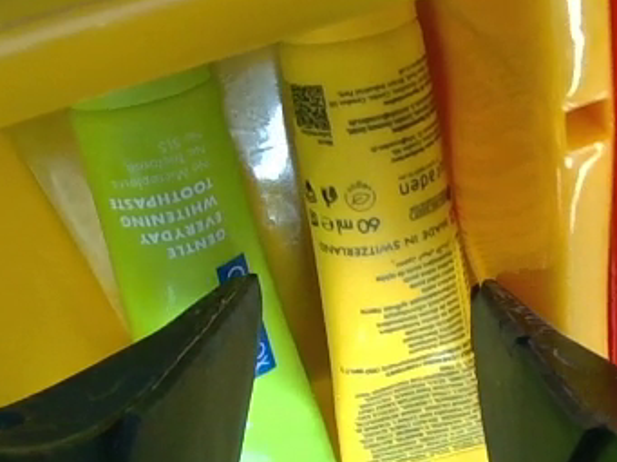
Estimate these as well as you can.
What depth would a depth sensor at the camera report for the surface at (x=312, y=87), in m? Answer: 0.14 m
Let me know the depth of the surface at (x=388, y=160). In m, please. Answer: 0.14 m
Which of the surface at (x=245, y=330) or the surface at (x=409, y=435) is the shorter distance from the camera? Answer: the surface at (x=245, y=330)
